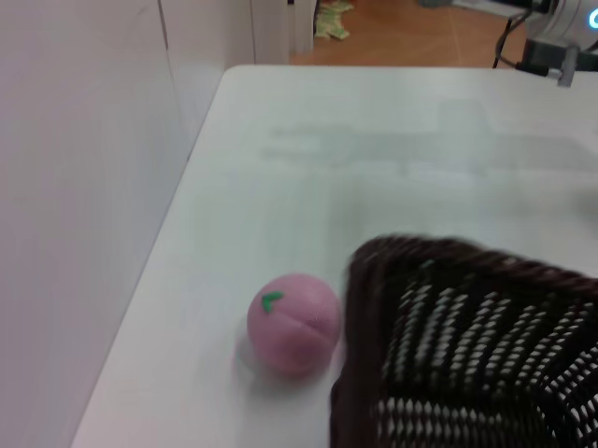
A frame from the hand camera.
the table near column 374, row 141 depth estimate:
58.9 cm
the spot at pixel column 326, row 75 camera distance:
69.6 cm
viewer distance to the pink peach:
34.8 cm
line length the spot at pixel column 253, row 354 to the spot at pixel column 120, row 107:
19.8 cm
